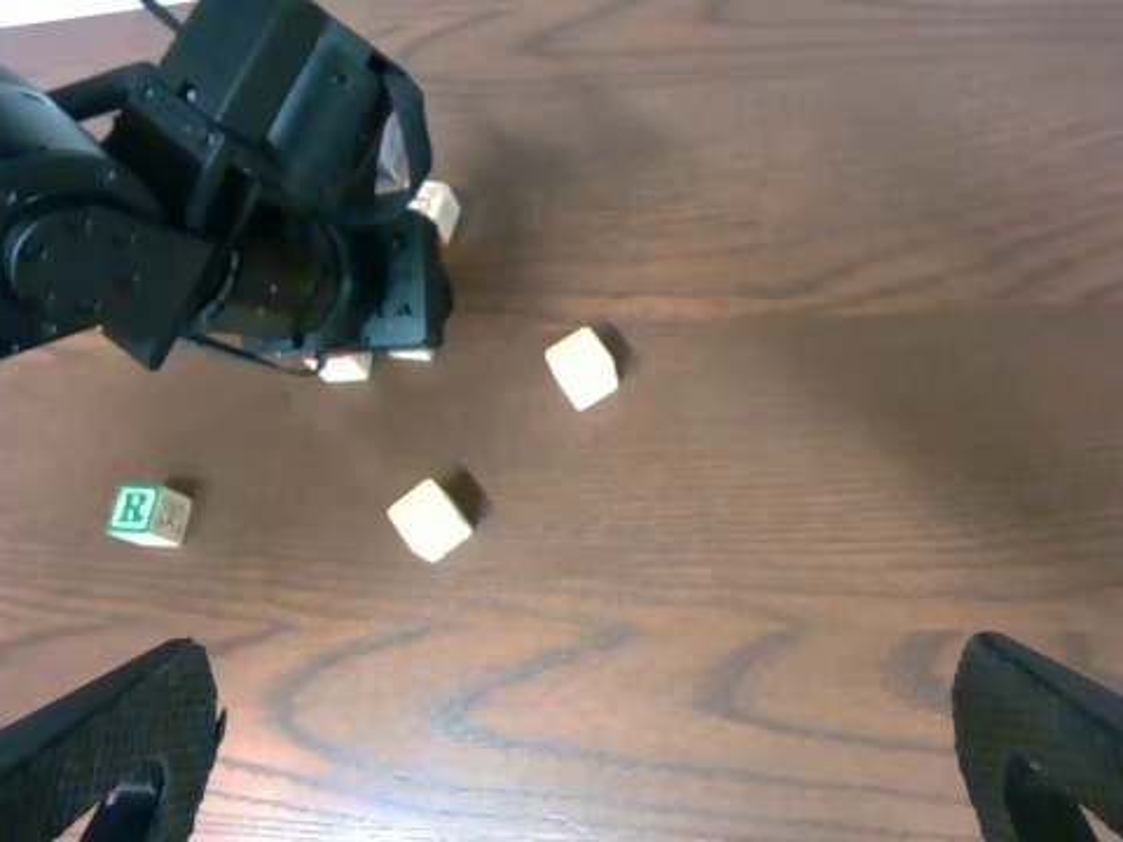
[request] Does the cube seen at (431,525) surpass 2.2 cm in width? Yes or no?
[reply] Yes
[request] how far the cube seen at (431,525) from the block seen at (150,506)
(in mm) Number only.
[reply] 172
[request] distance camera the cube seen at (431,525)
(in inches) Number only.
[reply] 16
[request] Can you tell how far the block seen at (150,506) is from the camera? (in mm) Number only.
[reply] 438
